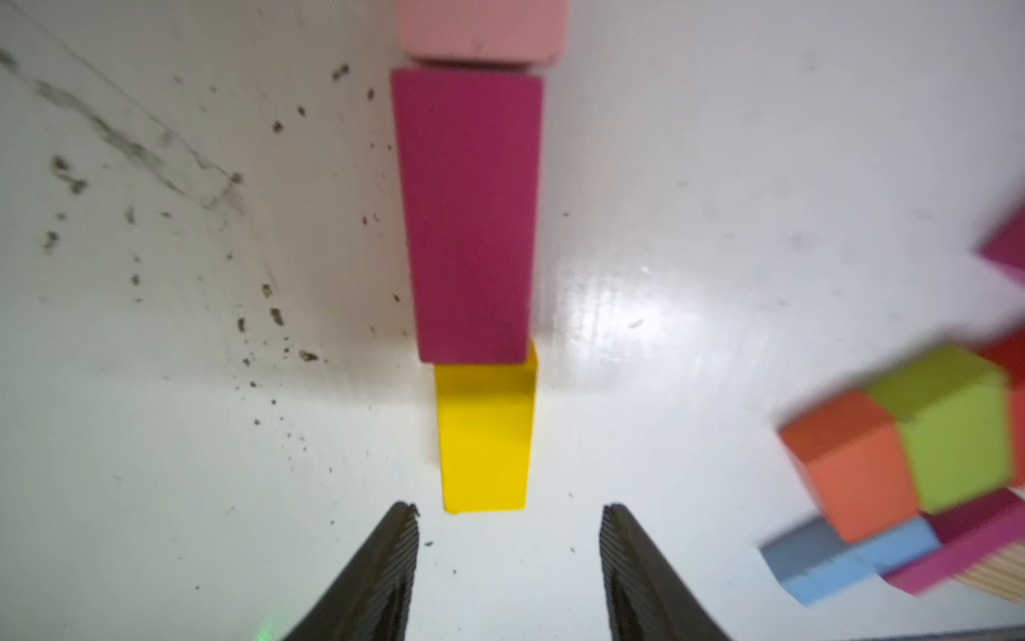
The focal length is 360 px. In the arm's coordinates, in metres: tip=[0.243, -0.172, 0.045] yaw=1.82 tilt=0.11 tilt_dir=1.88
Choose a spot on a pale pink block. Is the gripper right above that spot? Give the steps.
Pale pink block: at (480, 28)
Going straight down, the gripper lands at: (504, 465)
Error right in the image ≈ -0.004 m
Error up in the image ≈ 0.102 m
Image right, in the arm's axes = (cos(yaw), sin(yaw)) = (cos(1.82), sin(1.82)) = (-0.247, 0.969)
Image up, in the arm's axes = (-sin(yaw), cos(yaw)) = (-0.969, -0.247)
Move = error right × image right + error up × image up = -0.004 × (-0.247, 0.969) + 0.102 × (-0.969, -0.247) = (-0.098, -0.029) m
New position = tip + move = (0.243, -0.172) + (-0.098, -0.029) = (0.145, -0.201) m
Length of the move = √((-0.098)² + (-0.029)²) = 0.102 m
Lined up (within 0.02 m)? 0.102 ≥ 0.02, so no
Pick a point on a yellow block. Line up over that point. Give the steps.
Yellow block: at (483, 438)
Going straight down, the gripper lands at: (504, 465)
Error right in the image ≈ -0.007 m
Error up in the image ≈ 0.011 m
Image right, in the arm's axes = (cos(yaw), sin(yaw)) = (cos(1.82), sin(1.82)) = (-0.247, 0.969)
Image up, in the arm's axes = (-sin(yaw), cos(yaw)) = (-0.969, -0.247)
Move = error right × image right + error up × image up = -0.007 × (-0.247, 0.969) + 0.011 × (-0.969, -0.247) = (-0.009, -0.009) m
New position = tip + move = (0.243, -0.172) + (-0.009, -0.009) = (0.234, -0.181) m
Length of the move = √((-0.009)² + (-0.009)²) = 0.013 m
Lined up before the move (within 0.02 m)? 0.013 < 0.02, so yes
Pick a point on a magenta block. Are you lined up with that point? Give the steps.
Magenta block: at (469, 217)
Going straight down, the gripper lands at: (504, 465)
Error right in the image ≈ -0.007 m
Error up in the image ≈ 0.072 m
Image right, in the arm's axes = (cos(yaw), sin(yaw)) = (cos(1.82), sin(1.82)) = (-0.247, 0.969)
Image up, in the arm's axes = (-sin(yaw), cos(yaw)) = (-0.969, -0.247)
Move = error right × image right + error up × image up = -0.007 × (-0.247, 0.969) + 0.072 × (-0.969, -0.247) = (-0.068, -0.025) m
New position = tip + move = (0.243, -0.172) + (-0.068, -0.025) = (0.175, -0.197) m
Length of the move = √((-0.068)² + (-0.025)²) = 0.072 m
Lined up (within 0.02 m)? 0.072 ≥ 0.02, so no
